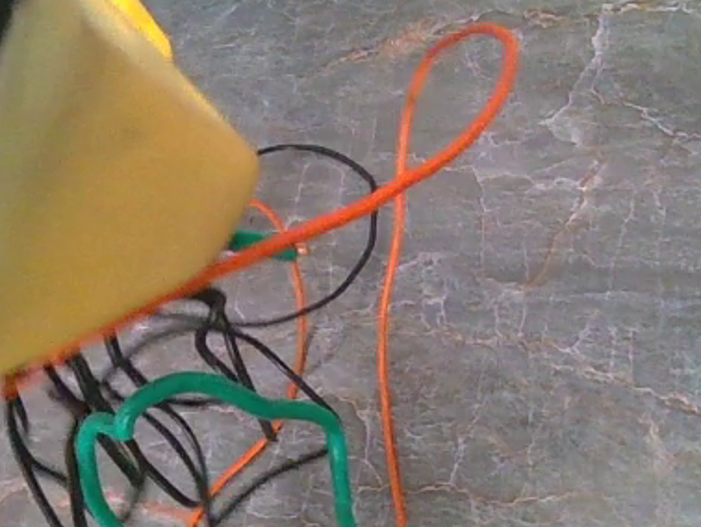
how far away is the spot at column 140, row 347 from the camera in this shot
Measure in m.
0.229 m
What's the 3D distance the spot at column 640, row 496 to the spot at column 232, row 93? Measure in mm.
189 mm
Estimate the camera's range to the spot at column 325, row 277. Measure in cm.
21.9 cm
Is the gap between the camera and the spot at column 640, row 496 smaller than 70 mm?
no
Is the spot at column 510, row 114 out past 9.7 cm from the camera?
yes
